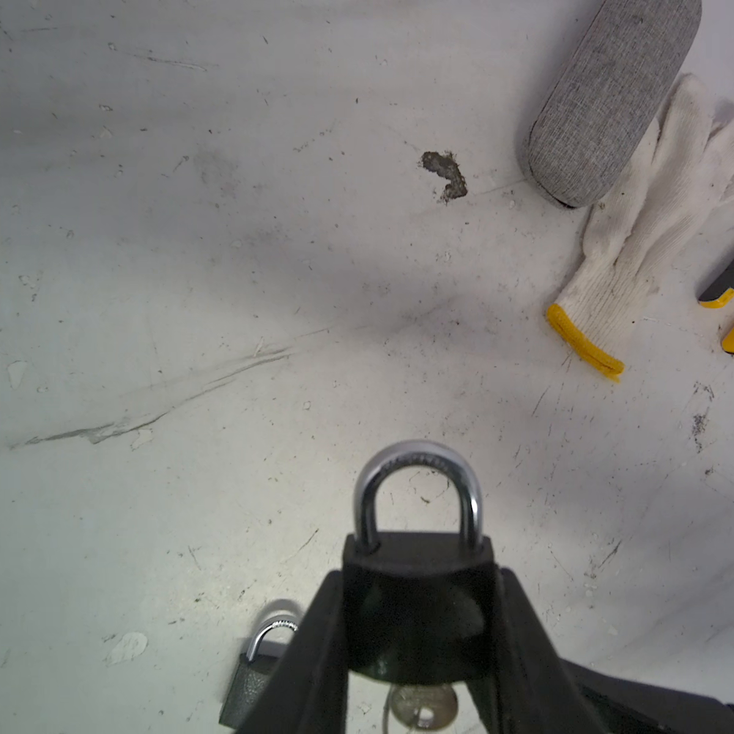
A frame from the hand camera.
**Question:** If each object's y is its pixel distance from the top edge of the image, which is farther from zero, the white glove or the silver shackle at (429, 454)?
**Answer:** the silver shackle

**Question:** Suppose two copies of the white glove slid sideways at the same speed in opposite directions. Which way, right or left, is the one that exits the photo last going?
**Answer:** left

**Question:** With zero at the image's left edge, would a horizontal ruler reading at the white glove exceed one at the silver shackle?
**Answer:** yes

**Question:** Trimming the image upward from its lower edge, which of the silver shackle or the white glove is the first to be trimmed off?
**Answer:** the silver shackle

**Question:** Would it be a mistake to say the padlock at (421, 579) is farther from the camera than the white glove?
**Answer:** yes

